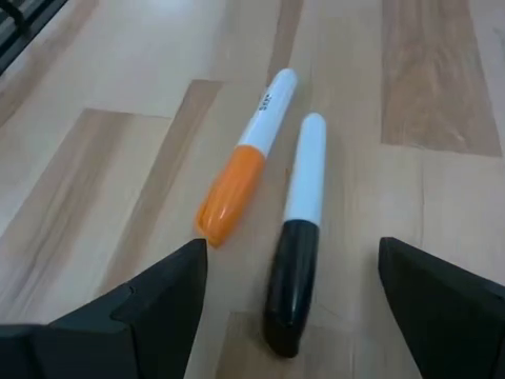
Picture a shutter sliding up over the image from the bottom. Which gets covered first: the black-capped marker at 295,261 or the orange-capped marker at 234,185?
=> the black-capped marker
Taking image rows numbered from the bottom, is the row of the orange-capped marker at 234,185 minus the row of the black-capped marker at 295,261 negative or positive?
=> positive
